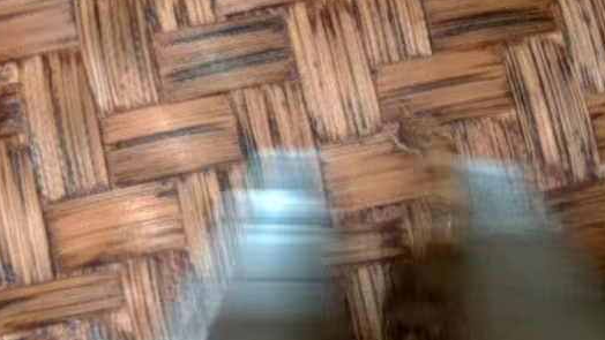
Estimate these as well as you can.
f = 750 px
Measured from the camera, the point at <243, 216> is 14.4 cm away.
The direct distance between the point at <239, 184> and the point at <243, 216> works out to 0.6 cm.
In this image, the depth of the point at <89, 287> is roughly 14.3 cm.
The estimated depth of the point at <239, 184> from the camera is 14.5 cm.
